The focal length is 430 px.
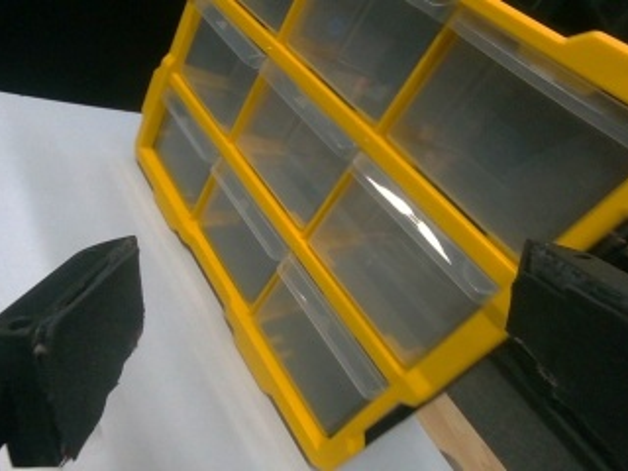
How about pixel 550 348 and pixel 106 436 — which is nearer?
pixel 550 348

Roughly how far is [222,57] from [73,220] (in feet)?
0.660

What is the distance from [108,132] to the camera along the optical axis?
49.9 centimetres

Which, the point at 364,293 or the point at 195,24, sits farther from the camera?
the point at 195,24

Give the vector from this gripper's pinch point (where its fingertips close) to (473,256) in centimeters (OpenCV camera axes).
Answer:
(8.4, 0.5, 12.1)

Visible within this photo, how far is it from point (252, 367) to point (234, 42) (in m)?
0.272

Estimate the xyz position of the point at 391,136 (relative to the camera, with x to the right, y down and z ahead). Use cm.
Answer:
(4.8, -6.2, 27.0)

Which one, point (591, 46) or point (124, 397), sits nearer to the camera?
point (591, 46)

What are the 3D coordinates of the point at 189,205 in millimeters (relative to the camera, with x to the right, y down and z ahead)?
(-128, -31, 428)

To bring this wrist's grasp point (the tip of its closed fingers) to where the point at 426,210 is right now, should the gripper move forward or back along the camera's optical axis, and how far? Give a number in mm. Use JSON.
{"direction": "forward", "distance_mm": 138}

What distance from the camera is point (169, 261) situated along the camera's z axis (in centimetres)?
39.9

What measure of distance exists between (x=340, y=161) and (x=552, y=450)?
1.690m

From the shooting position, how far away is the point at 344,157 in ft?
0.941

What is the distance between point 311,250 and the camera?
31.5 centimetres

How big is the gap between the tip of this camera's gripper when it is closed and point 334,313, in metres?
0.195

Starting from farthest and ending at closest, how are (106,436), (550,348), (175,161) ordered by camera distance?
(175,161) → (106,436) → (550,348)

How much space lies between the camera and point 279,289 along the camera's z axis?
341 millimetres

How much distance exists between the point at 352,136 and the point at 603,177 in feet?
0.460

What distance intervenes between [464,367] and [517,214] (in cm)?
8.7

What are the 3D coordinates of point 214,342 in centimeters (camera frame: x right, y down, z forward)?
(-8.5, 9.1, 35.9)

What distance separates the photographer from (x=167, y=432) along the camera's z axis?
28.3 cm

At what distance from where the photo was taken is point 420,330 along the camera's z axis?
26.1 cm

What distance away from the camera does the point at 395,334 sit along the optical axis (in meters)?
0.273

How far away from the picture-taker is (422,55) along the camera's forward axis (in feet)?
0.830

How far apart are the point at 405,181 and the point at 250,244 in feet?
0.517

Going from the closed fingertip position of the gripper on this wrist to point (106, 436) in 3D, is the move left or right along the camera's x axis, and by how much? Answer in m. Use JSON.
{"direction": "left", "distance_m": 0.132}

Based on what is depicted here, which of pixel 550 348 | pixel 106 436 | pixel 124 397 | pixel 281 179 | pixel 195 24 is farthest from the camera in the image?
pixel 195 24
